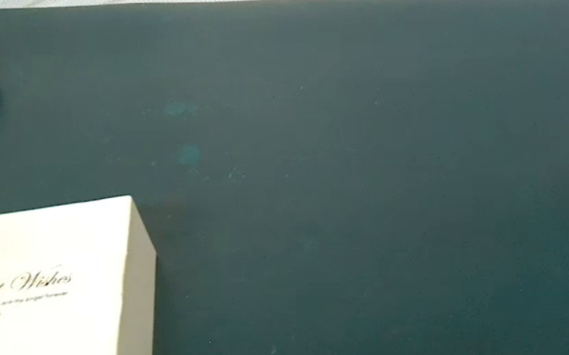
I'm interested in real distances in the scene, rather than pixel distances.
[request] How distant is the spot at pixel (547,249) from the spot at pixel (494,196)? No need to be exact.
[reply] 4 cm
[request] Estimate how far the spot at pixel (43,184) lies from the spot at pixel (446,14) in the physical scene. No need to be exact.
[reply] 33 cm
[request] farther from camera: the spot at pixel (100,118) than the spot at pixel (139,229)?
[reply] yes
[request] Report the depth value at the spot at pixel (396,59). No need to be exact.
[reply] 36 cm
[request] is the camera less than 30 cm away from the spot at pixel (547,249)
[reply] yes
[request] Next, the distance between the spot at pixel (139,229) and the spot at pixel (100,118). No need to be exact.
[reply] 13 cm
